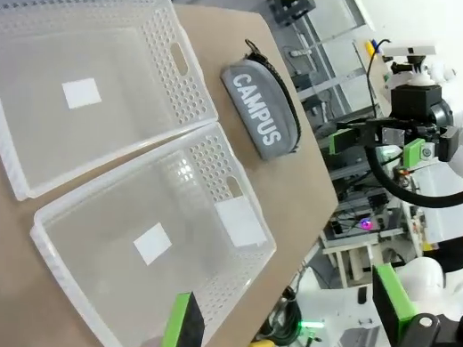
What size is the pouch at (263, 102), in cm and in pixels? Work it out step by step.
Physical size ≈ 20.8 cm
Edge pixels: (242, 59), (289, 153)
Apparent size = √((289 - 242)² + (153 - 59)²) = 105 px
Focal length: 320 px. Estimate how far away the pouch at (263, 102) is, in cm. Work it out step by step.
Depth = focal length · physical size / apparent size = 320 · 20.8 / 105 = 63.4 cm
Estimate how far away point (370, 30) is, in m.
3.21
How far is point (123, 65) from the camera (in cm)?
42.6
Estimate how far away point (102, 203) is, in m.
0.36
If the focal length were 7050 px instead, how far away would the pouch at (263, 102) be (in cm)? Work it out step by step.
Depth = focal length · physical size / apparent size = 7050 · 20.8 / 105 = 1396.6 cm
